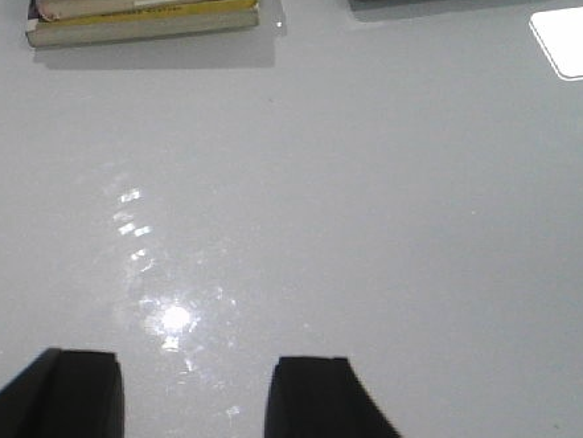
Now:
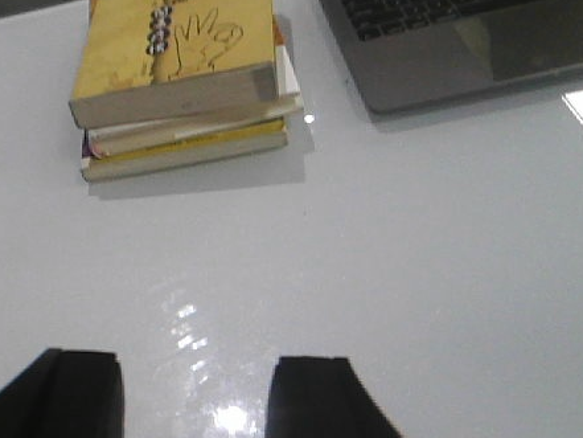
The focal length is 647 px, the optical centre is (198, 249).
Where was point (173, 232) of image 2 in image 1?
[126, 111]
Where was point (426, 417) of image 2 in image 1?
[378, 322]
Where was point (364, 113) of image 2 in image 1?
out of view
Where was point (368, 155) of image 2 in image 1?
[344, 44]
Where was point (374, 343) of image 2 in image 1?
[332, 244]
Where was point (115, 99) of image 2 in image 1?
out of view
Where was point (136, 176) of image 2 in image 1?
[89, 46]
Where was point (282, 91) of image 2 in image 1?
out of view
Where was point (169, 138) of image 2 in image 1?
[128, 4]
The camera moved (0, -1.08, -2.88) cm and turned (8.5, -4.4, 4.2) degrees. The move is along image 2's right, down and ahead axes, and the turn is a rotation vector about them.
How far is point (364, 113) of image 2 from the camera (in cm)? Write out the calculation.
Match in image 1: out of view, so can't triangulate
Depth: about 48.3 cm
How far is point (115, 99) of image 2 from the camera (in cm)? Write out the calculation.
Match in image 1: out of view, so can't triangulate
Depth: about 45.4 cm
